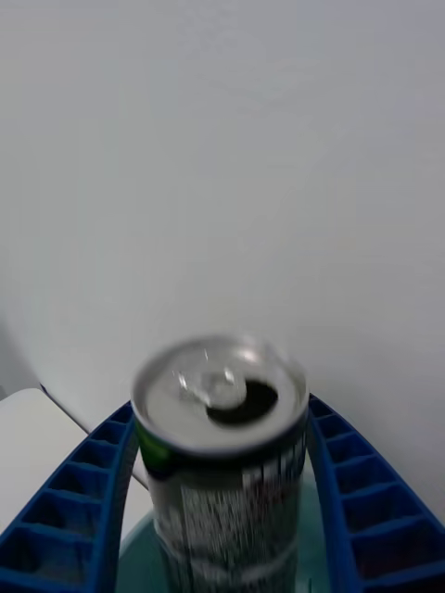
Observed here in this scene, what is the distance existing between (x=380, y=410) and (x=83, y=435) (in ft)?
1.689

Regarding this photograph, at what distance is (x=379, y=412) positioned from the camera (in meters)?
0.175

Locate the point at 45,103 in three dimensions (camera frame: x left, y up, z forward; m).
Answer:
(0.122, 0.139, 0.254)

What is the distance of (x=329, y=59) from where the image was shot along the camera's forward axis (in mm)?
122

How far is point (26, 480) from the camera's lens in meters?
0.509

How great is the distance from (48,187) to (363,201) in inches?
10.59

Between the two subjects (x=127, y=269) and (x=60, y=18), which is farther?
(x=127, y=269)

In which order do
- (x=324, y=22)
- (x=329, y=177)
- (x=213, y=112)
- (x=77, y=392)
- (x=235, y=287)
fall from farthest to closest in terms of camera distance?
1. (x=77, y=392)
2. (x=235, y=287)
3. (x=213, y=112)
4. (x=329, y=177)
5. (x=324, y=22)

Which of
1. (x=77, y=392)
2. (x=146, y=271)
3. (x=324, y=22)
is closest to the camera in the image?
(x=324, y=22)

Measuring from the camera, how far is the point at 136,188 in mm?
223

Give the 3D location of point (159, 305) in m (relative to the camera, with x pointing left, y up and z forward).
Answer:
(0.042, -0.004, 0.264)

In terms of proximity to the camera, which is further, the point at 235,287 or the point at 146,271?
the point at 146,271

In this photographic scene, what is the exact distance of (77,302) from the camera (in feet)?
1.230

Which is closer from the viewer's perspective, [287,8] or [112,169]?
[287,8]

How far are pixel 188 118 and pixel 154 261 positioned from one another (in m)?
0.099

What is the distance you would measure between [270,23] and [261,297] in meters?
0.116

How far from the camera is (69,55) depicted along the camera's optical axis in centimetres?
21.5

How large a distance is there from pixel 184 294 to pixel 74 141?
0.131 metres

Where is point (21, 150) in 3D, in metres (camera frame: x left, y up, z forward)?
(0.171, 0.129, 0.313)

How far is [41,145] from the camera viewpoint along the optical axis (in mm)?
285

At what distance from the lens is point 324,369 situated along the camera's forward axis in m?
0.185

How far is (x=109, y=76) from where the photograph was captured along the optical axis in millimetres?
198
